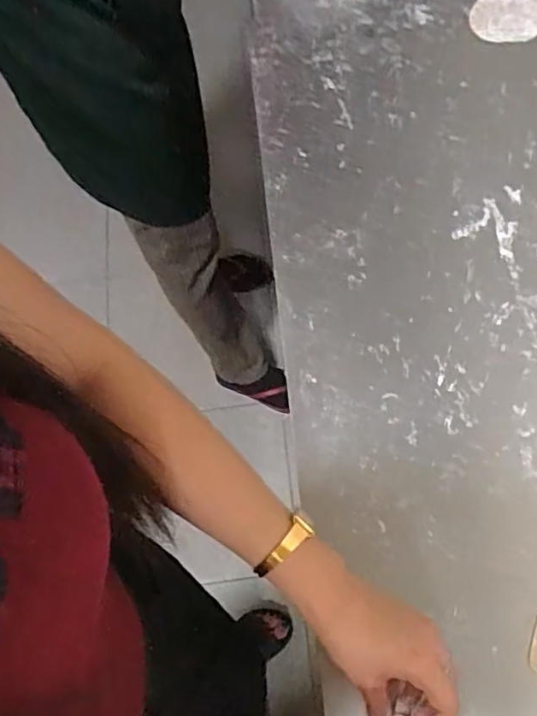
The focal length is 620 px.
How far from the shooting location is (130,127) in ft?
3.25

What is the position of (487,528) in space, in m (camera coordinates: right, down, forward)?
(0.181, 0.140, 0.483)

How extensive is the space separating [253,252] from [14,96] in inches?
27.59

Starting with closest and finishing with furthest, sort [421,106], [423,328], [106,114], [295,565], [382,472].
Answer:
[295,565] → [382,472] → [423,328] → [421,106] → [106,114]

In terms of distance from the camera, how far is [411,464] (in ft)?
1.72

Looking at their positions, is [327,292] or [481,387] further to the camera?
[327,292]

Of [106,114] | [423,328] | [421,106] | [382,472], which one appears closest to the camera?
[382,472]

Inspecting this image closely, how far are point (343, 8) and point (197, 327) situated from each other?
25.15 inches

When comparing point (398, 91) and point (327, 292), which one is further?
point (398, 91)

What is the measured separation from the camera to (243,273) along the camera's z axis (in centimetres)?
159.1

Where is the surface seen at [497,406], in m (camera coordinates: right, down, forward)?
(0.204, 0.044, 0.535)

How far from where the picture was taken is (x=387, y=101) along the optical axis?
0.73 m

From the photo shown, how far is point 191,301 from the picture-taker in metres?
1.25

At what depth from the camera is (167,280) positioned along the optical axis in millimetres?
1220

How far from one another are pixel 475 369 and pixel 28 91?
738 millimetres

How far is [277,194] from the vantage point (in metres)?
0.68

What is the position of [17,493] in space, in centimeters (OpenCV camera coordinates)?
(-7.8, 4.4, 20.3)

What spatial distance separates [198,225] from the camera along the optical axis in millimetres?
1115

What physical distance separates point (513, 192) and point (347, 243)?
17.6 cm

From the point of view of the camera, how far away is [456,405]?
0.54m

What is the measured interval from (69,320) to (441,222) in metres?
0.41

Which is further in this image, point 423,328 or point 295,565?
point 423,328

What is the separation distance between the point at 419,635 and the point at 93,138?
86.2 centimetres
